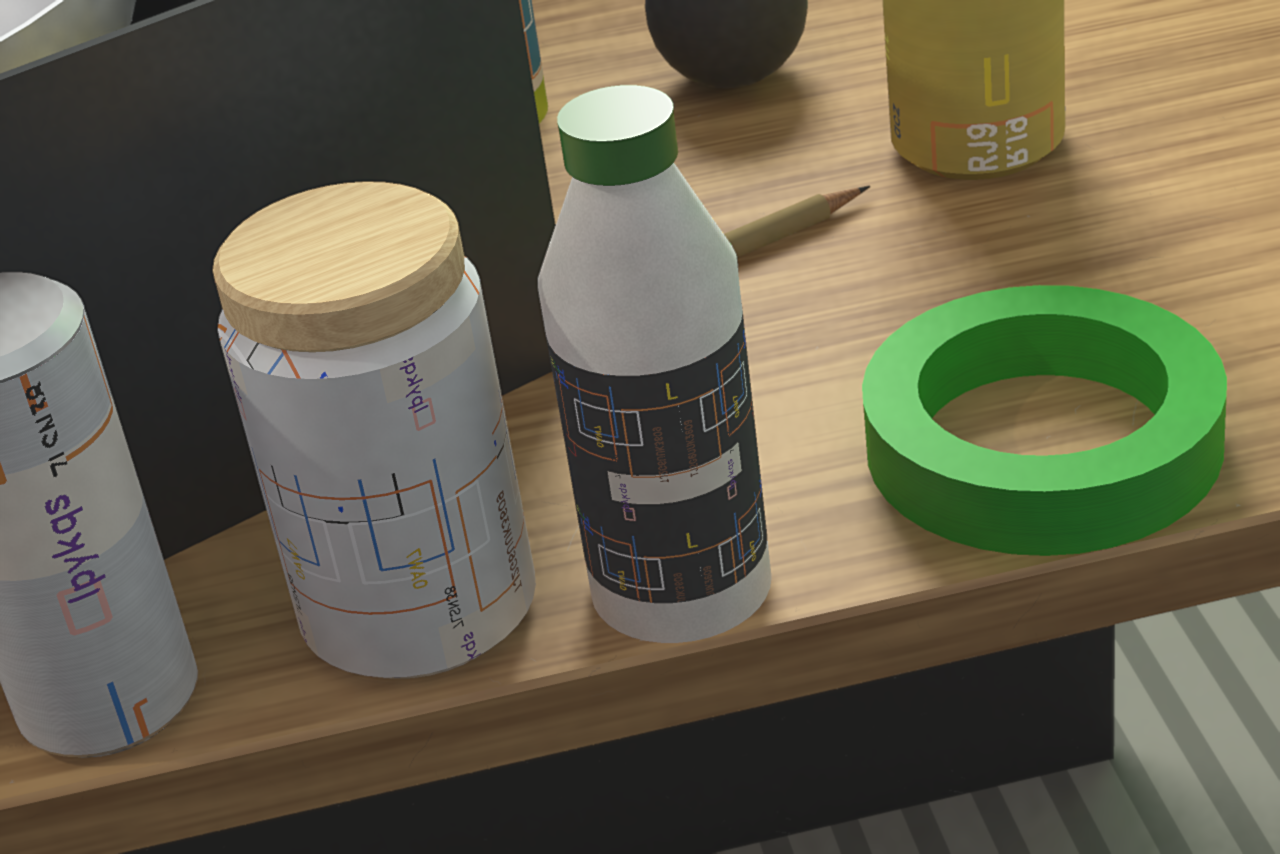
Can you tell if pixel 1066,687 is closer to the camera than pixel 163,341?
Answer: no
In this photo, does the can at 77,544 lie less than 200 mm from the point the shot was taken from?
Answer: no
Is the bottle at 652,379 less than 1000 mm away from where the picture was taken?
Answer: yes
